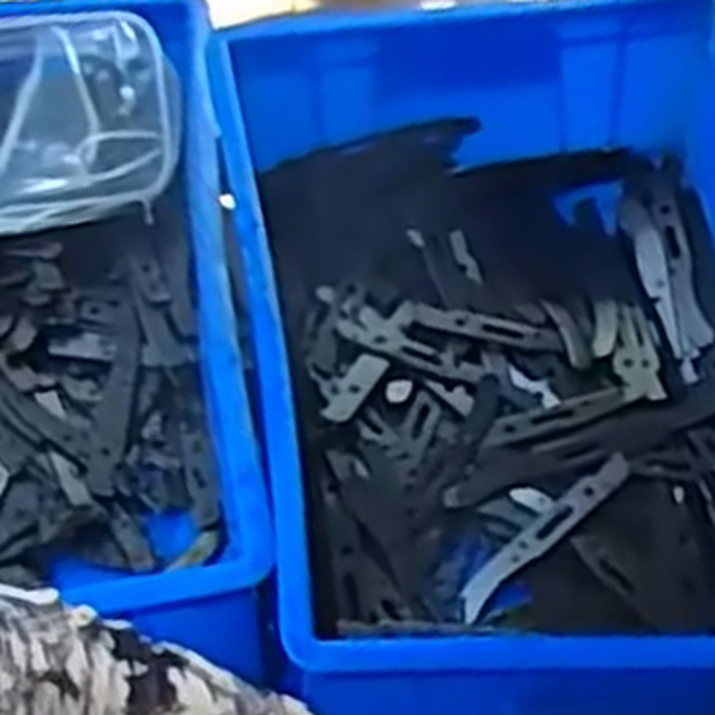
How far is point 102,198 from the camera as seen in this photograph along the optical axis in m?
0.83

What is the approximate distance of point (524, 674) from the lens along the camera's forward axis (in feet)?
1.98

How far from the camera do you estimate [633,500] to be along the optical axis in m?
0.75

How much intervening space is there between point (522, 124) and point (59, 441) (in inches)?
13.33

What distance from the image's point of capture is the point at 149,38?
0.83m

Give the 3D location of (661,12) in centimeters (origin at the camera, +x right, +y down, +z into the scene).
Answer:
(17.2, -19.6, 83.2)

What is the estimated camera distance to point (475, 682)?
60.4 cm

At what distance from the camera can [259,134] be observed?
0.88m

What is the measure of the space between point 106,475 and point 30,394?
0.07 meters

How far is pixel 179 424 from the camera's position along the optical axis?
0.81 meters

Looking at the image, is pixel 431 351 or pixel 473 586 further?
pixel 431 351

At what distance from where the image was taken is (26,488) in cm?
78.1

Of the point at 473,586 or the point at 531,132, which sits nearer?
the point at 473,586

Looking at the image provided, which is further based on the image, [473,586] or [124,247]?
[124,247]

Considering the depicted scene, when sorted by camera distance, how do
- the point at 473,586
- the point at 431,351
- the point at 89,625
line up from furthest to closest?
the point at 431,351
the point at 473,586
the point at 89,625

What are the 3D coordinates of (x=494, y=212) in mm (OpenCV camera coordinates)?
(83, -88, 888)

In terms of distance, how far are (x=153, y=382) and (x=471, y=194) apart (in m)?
0.23

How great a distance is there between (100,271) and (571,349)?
276mm

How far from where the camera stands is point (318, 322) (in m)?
0.83

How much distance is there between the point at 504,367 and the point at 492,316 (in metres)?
0.03

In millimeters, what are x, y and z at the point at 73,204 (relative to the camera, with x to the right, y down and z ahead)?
(-163, -87, 828)

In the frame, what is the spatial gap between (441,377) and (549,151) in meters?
0.18

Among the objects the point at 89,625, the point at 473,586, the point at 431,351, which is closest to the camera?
the point at 89,625
